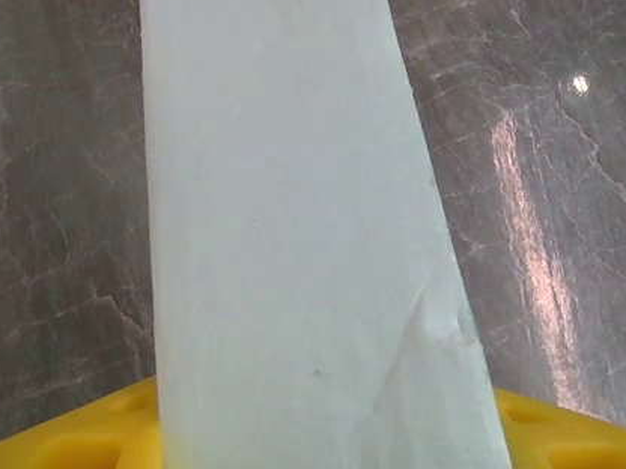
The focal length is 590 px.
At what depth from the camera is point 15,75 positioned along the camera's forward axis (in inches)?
8.40

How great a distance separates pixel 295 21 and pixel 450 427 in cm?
6.1

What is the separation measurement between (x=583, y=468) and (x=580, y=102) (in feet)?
0.60

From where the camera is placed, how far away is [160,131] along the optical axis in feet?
0.28

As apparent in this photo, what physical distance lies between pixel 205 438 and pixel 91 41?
18.9 cm

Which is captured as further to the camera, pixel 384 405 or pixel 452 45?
pixel 452 45

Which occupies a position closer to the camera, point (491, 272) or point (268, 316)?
point (268, 316)

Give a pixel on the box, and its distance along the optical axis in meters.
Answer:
(292, 208), 0.078 meters

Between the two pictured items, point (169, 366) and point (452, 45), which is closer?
point (169, 366)

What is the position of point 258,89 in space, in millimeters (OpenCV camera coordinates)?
(-8, -21, 85)

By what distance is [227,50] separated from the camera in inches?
3.46

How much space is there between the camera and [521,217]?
0.21m

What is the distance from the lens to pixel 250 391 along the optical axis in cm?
7.1

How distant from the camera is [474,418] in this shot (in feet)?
0.22

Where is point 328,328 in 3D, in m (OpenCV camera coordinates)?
(0.002, 0.011, 0.073)

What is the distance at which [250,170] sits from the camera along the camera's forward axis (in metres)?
0.08

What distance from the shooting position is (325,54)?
0.282 ft

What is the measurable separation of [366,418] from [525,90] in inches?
7.29
